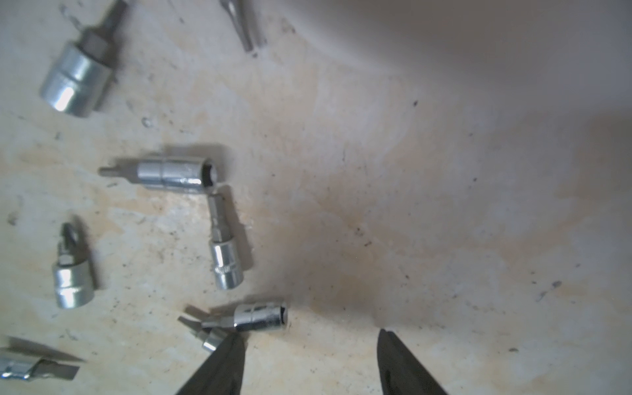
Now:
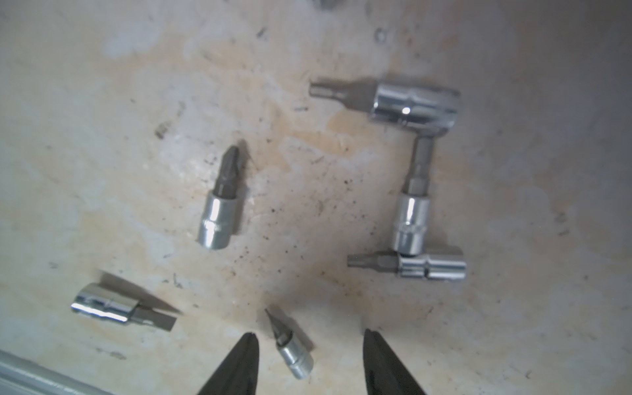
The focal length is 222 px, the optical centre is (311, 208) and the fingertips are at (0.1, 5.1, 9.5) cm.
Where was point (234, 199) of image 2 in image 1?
[81, 264]
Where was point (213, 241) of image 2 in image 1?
[76, 301]
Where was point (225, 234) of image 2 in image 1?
[88, 292]
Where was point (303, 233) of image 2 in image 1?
[156, 279]
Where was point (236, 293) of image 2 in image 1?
[123, 337]
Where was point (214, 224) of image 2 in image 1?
[70, 289]
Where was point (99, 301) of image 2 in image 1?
[3, 364]
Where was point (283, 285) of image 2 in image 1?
[159, 324]
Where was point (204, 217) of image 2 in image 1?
[56, 286]
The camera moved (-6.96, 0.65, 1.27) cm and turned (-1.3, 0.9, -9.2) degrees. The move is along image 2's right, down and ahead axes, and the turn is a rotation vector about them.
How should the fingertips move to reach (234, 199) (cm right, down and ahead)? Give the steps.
In image 1: (81, 264)
Lens distortion: small
Without the rotation = (81, 264) rotated by (1.3, -0.9, 9.2) degrees = (69, 221)
Disparity in x = 69 - 234 = -165 px
Pixels from centre = 69 - 311 = -242 px
Depth = (focal length * move right - pixels from centre * move ahead) / disparity = (222 * (-6.96) - (-242) * 1.27) / (-165) = (-1545.12 - (-307.34)) / (-165) = -1237.78 / (-165) = 7.5 cm
Right of the camera = (x - centre x) * depth / focal length = (234 - 311) * 7.5 / 222 = -2.6 cm
Down from the camera = (y - centre y) * depth / focal length = (199 - 208) * 7.5 / 222 = -0.3 cm
Offset = (right, down, depth) - fingertips = (-2.6, -0.3, 7.5) - (0.1, 5.1, 9.5) = (-2.7, -5.4, -2.0) cm
Would the fingertips close on that exact spot? no
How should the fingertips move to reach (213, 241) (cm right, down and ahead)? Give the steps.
In image 1: (76, 301)
Lens distortion: small
Without the rotation = (76, 301) rotated by (1.3, -0.9, 9.2) degrees = (59, 257)
Disparity in x = 59 - 213 = -154 px
Pixels from centre = 59 - 311 = -252 px
Depth = (focal length * move right - pixels from centre * move ahead) / disparity = (222 * (-6.96) - (-252) * 1.27) / (-154) = (-1545.12 - (-320.04)) / (-154) = -1225.08 / (-154) = 8.0 cm
Right of the camera = (x - centre x) * depth / focal length = (213 - 311) * 8.0 / 222 = -3.5 cm
Down from the camera = (y - centre y) * depth / focal length = (241 - 208) * 8.0 / 222 = 1.2 cm
Offset = (right, down, depth) - fingertips = (-3.5, 1.2, 8.0) - (0.1, 5.1, 9.5) = (-3.6, -3.9, -1.5) cm
Would the fingertips close on that exact spot? no
